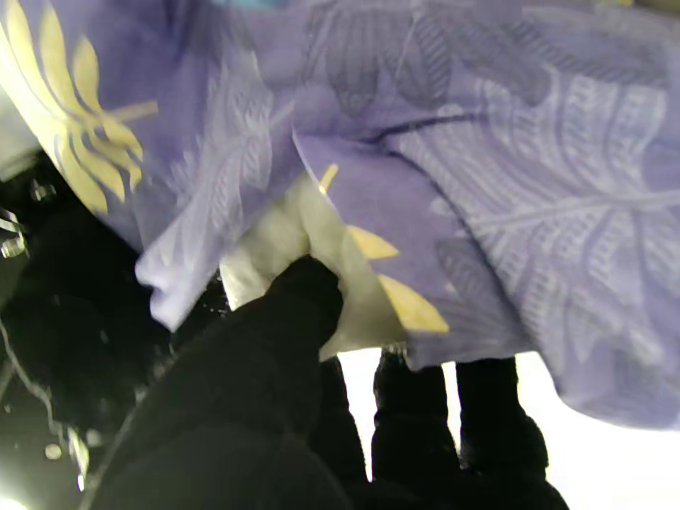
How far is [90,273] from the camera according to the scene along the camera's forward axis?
0.149m

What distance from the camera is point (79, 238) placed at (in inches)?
6.13

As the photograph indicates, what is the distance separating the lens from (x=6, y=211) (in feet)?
0.546

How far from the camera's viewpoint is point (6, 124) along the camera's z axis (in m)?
0.165

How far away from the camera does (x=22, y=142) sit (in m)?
0.167

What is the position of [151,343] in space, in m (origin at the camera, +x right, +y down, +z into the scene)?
(-0.078, 0.037, 0.157)

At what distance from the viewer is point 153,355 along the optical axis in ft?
0.515

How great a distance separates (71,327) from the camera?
0.136 metres

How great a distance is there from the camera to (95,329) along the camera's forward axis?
0.143 m

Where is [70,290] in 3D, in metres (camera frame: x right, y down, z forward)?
(-0.101, 0.013, 0.142)
